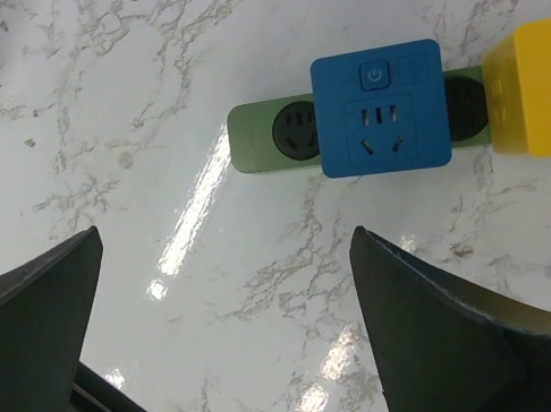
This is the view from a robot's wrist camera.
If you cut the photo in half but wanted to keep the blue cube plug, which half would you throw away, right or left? Left.
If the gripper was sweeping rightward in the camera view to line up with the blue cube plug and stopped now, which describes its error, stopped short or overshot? Stopped short.
